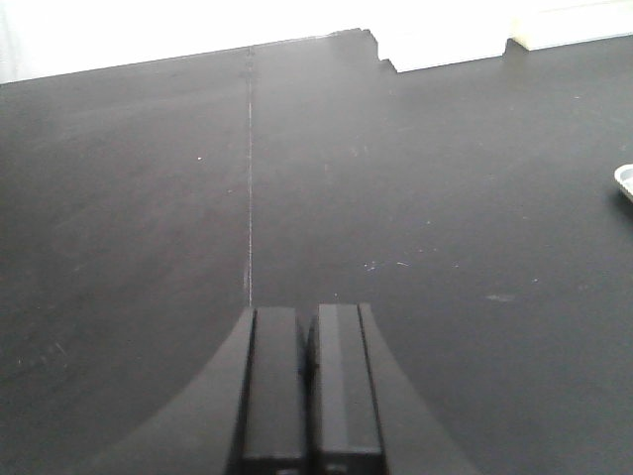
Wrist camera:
what depth is the spot at (626, 197) at
(Unit: millimeters) Say it as you would aloud.

Three hundred forty-six millimetres.

How far is the spot at (299, 295) from where the picture was taken? (Unit: millimeters) Say it as you would aloud.

Three hundred eight millimetres.

Which is the more faraway one, the spot at (225, 206) or the spot at (394, 329)?

The spot at (225, 206).

Distance from camera: which is greater, the spot at (220, 178) or the spot at (43, 373)?

The spot at (220, 178).

Find the depth of the spot at (421, 156). (Unit: millimeters) Say it as you would aloud.

Four hundred twenty-four millimetres.

Estimate the true distance between the spot at (394, 329) and the spot at (43, 373). (Unit: millimeters) Say it as you would aloud.

Two hundred two millimetres.

